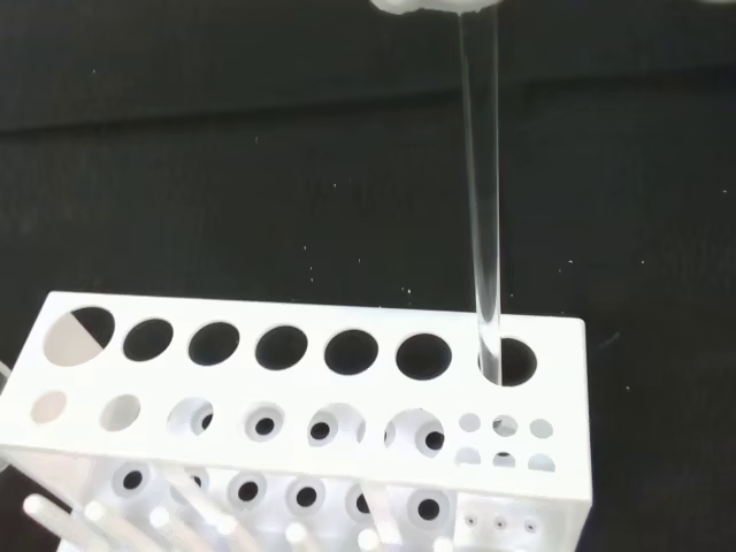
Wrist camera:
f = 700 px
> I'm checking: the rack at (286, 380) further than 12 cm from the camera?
yes
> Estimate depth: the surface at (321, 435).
35.8 cm
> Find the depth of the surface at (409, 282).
40.4 cm
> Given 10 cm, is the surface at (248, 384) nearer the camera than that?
no
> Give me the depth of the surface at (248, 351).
28.4 cm
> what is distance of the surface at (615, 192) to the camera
42.4 cm
